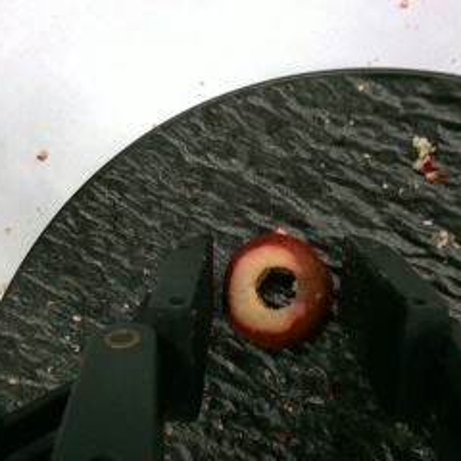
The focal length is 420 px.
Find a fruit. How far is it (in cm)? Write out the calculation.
Location: (277, 327)
Edges: (278, 231), (278, 346)
Size in the image = 346 - 231 = 115 px
Physical size ≈ 2.9 cm
Depth = focal length × physical size / size in the image = 420 × 2.9 / 115 = 10.6 cm
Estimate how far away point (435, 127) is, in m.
0.110
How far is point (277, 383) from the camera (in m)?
0.116
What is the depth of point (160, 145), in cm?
12.6
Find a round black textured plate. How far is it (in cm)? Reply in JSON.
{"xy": [289, 156], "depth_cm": 12.0}
